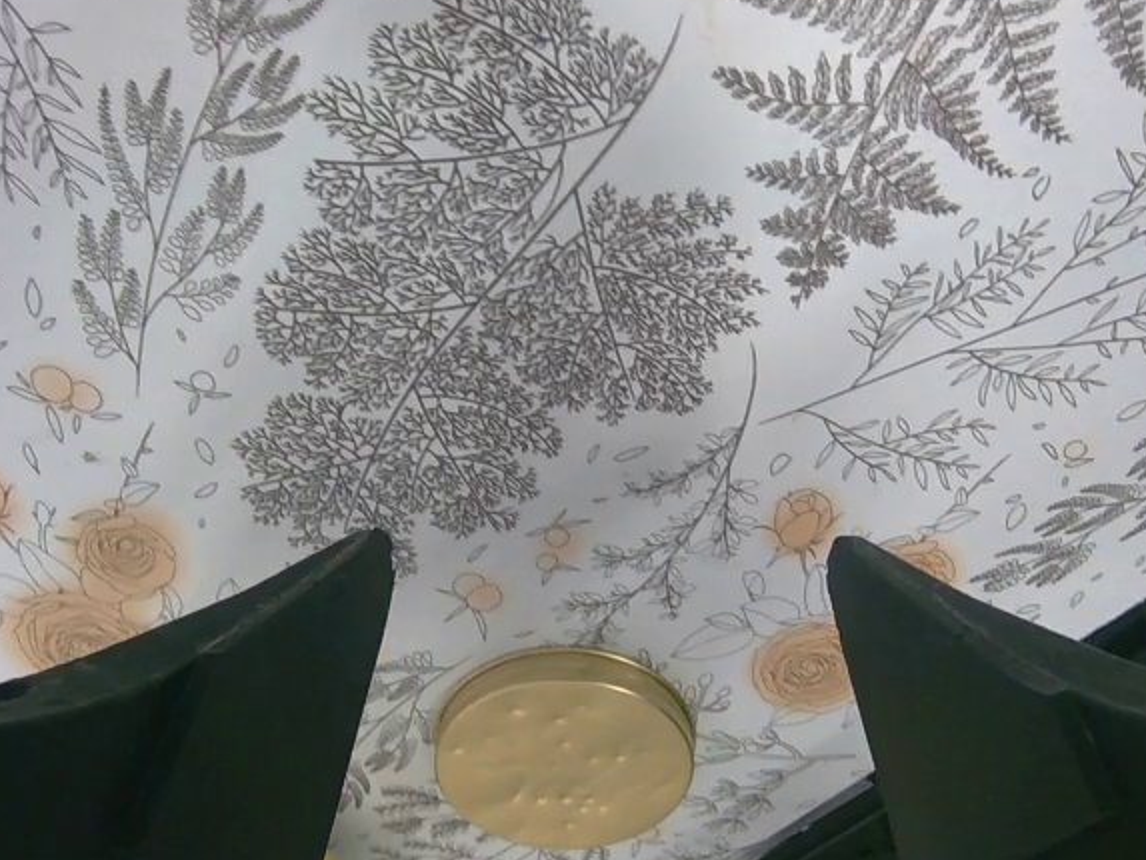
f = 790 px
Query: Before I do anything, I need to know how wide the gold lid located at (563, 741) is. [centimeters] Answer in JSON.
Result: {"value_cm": 7.9}
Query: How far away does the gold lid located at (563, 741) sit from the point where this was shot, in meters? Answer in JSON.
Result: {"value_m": 0.241}
